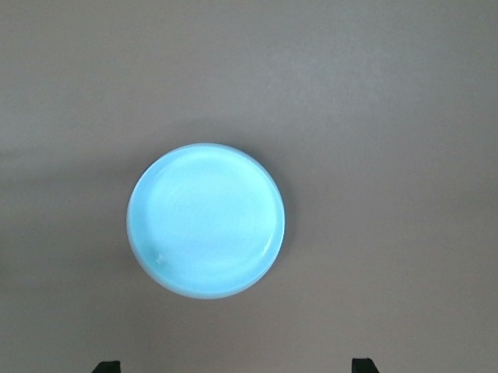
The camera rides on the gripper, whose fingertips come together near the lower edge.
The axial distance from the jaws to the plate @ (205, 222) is 32.2 centimetres.
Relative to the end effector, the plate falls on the left.
